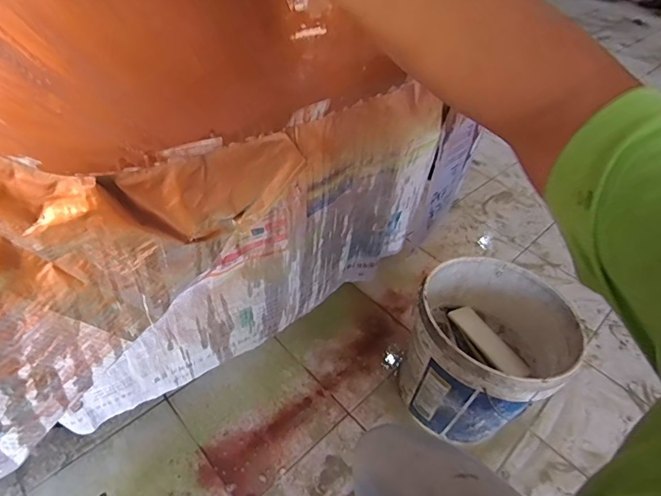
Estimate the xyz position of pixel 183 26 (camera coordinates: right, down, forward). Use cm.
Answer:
(-10.8, -16.2, 30.0)

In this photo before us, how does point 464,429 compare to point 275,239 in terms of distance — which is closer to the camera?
point 275,239

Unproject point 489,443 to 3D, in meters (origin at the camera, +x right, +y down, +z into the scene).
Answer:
(0.362, 0.449, 0.985)

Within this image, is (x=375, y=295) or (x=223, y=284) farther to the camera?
(x=375, y=295)

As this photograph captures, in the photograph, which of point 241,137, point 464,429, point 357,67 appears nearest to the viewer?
point 241,137

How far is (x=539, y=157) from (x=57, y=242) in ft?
1.299

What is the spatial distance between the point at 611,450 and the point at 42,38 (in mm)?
1306

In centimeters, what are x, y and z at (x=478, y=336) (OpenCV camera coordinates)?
(34.0, 20.4, 99.1)

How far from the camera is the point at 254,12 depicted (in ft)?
1.084

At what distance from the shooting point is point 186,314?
1.801 ft

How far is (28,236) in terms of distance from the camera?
13.28 inches

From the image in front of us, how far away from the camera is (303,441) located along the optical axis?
93.3 cm

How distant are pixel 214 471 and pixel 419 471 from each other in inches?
17.61

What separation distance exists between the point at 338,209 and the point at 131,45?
1.411 feet

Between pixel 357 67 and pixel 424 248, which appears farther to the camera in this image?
pixel 424 248

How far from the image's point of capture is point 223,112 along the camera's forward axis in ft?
1.180

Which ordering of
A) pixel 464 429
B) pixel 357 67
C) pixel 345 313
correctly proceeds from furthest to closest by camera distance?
pixel 345 313 → pixel 464 429 → pixel 357 67

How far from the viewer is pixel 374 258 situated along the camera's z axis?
0.821 meters

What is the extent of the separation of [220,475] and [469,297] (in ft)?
2.258

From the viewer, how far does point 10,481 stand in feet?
2.602

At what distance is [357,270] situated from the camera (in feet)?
2.721

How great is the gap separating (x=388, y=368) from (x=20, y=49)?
0.994 meters

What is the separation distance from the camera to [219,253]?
1.670ft
